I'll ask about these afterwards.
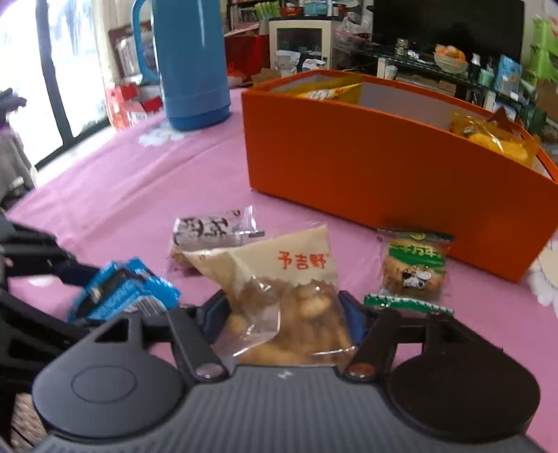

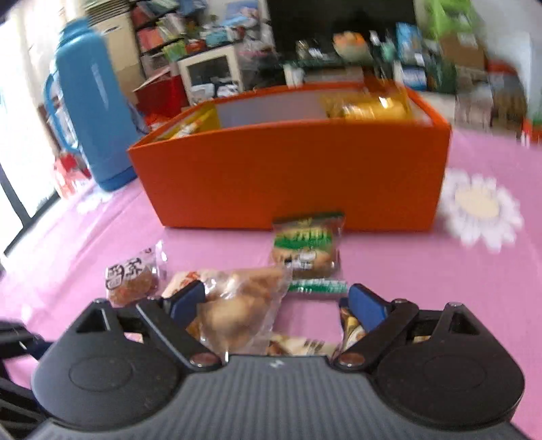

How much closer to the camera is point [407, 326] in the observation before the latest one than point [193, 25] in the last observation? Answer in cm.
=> 138.4 cm
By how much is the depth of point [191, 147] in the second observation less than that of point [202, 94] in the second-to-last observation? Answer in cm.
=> 17.8 cm
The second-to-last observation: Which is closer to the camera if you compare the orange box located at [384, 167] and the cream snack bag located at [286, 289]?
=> The cream snack bag
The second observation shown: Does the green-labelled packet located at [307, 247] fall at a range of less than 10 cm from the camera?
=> No
